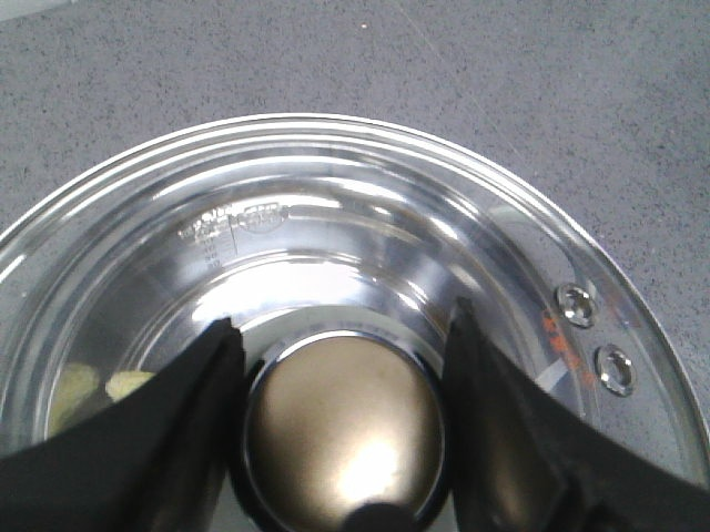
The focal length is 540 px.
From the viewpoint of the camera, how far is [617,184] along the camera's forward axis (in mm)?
458

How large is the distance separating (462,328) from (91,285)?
134mm

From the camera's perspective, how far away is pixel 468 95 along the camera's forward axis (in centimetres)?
49.3

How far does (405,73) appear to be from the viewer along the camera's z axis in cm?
50.0

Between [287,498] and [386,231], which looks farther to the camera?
[386,231]

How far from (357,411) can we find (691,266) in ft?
1.37

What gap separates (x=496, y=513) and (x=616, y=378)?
10.8 centimetres

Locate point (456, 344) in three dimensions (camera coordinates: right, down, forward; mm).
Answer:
(21, 22, 114)

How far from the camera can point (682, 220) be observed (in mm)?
446

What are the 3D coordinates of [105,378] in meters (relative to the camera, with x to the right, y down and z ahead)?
(-0.094, 0.052, 0.206)

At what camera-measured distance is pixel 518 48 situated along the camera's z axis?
1.737 feet

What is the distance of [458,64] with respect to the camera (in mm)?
511

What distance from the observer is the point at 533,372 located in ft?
0.63

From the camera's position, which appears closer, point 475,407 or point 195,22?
point 475,407

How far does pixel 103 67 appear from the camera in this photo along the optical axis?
0.47 m

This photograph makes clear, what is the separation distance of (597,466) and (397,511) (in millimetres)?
35

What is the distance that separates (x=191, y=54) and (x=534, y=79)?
12.34 inches

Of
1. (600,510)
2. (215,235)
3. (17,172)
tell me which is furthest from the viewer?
(17,172)

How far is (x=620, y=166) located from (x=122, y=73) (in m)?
0.43

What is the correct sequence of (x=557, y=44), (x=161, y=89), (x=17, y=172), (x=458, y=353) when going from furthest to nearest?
(x=557, y=44), (x=161, y=89), (x=17, y=172), (x=458, y=353)

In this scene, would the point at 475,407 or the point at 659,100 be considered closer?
the point at 475,407

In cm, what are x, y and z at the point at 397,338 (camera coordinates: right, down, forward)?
(0.8, 2.0, 10.9)

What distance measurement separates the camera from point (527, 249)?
7.48 inches
